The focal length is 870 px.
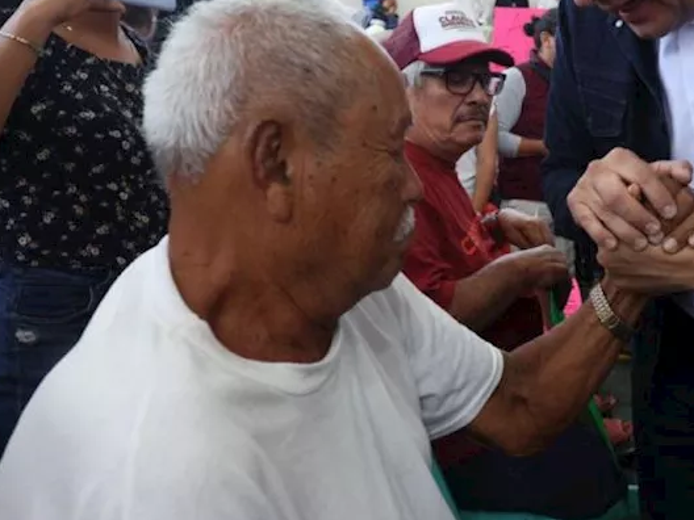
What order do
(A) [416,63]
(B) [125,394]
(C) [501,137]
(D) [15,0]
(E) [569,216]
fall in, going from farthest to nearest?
(C) [501,137]
(A) [416,63]
(D) [15,0]
(E) [569,216]
(B) [125,394]

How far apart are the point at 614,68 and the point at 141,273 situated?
2.86ft

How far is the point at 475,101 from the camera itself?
234cm

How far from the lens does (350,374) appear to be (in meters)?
1.18

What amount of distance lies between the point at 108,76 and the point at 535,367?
3.56ft

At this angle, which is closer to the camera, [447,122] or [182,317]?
[182,317]

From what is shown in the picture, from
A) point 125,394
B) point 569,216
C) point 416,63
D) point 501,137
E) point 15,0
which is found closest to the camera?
point 125,394

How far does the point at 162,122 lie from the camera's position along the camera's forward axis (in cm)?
106

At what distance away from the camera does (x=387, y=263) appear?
111 cm

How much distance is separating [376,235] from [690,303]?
2.36 feet

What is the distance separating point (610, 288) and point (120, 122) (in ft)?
3.49

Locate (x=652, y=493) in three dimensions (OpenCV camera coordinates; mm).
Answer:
(593, 455, 1651)

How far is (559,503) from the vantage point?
78.7 inches

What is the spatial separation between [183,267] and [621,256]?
0.65 metres

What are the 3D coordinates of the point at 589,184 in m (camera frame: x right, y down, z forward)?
(0.38, -0.12, 1.31)

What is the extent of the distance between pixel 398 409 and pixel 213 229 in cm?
37

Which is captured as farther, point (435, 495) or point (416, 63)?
point (416, 63)

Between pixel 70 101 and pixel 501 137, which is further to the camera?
pixel 501 137

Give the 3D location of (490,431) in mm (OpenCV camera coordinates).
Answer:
(242, 285, 1455)

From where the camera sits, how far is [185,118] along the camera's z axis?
103 centimetres

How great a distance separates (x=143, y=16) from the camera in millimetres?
2190

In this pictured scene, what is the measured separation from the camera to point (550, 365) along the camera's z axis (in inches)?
58.7

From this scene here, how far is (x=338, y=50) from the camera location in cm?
102
